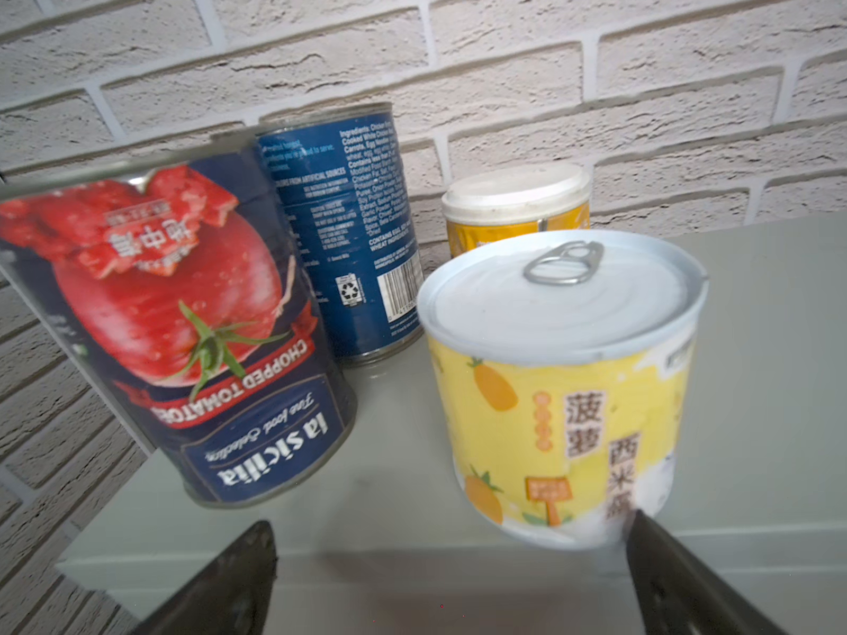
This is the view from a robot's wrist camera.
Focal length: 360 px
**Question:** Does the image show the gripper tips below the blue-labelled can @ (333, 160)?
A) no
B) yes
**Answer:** B

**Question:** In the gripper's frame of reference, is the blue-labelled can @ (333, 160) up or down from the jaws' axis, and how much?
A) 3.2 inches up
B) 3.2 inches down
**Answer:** A

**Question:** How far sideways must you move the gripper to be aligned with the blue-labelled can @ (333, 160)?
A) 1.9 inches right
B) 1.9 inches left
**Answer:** B

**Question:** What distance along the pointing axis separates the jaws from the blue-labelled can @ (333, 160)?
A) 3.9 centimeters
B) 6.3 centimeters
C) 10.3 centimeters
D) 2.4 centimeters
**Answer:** C

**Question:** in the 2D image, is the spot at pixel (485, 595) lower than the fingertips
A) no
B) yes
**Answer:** B

